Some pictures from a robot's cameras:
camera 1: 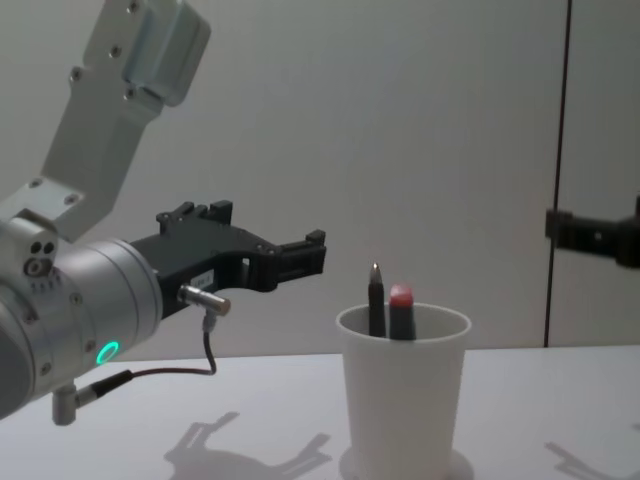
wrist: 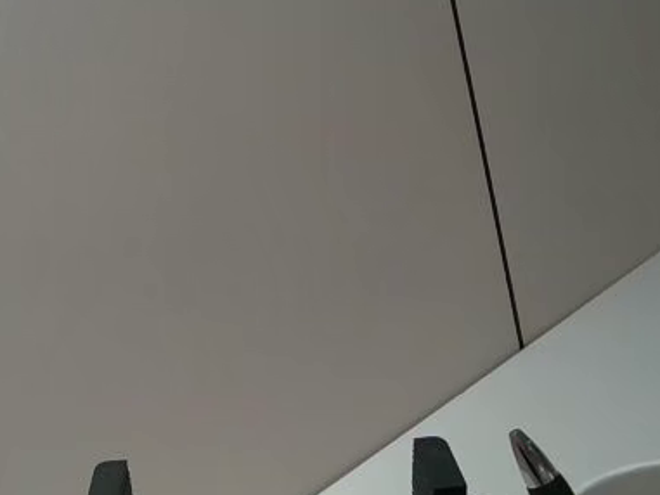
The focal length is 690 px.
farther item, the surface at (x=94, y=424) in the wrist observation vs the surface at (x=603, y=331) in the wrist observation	The surface at (x=603, y=331) in the wrist observation.
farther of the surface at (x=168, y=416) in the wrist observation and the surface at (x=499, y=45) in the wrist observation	The surface at (x=499, y=45) in the wrist observation.
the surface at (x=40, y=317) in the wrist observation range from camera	31.6 centimeters.
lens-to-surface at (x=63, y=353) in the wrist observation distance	32.5 centimeters.
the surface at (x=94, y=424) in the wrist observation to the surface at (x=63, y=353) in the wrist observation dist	4.2 centimeters.
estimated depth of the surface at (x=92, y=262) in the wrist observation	32.9 centimeters.
